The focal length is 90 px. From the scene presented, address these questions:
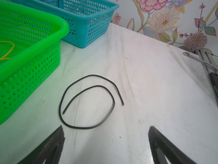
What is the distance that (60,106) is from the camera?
0.577 feet

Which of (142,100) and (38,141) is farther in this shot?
(142,100)

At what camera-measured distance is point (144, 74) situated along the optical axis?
0.948 ft

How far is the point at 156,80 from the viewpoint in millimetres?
281

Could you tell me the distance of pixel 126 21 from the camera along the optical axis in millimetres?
573

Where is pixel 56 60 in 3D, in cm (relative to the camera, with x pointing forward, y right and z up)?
(21.6, -12.6, 4.7)

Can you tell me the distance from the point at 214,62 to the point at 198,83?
237 millimetres

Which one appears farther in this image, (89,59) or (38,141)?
(89,59)

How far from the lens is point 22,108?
0.17 metres

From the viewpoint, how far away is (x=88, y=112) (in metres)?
0.18

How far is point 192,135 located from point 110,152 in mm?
174

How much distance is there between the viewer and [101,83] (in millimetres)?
236

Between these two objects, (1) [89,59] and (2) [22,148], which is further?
(1) [89,59]

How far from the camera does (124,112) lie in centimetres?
19.8

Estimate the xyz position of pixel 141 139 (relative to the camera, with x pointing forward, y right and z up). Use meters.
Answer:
(0.171, 0.060, -0.097)

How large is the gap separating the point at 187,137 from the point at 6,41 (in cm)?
51.4

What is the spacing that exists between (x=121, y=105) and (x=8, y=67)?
0.19m

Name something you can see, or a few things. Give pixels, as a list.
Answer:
- loose cable (95,75)
